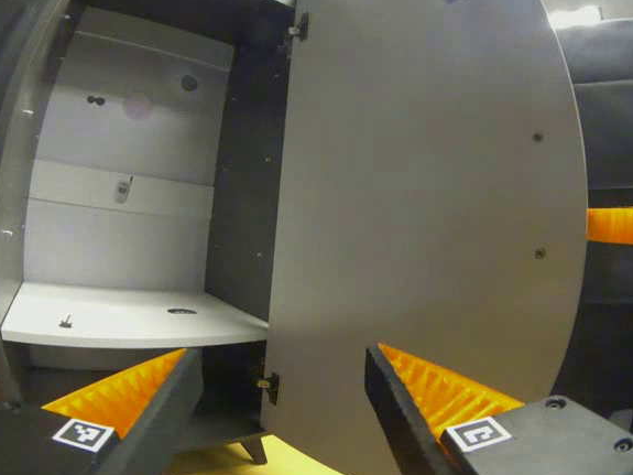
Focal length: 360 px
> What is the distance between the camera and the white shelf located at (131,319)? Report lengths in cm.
Approx. 42 cm.
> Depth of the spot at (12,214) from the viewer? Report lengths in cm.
Approx. 33 cm.
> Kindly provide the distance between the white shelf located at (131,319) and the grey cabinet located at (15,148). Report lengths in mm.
Approx. 291 mm.
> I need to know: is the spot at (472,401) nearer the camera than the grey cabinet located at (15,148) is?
Yes.
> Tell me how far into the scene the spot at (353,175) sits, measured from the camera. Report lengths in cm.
Approx. 38 cm.
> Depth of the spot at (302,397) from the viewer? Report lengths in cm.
Approx. 42 cm.
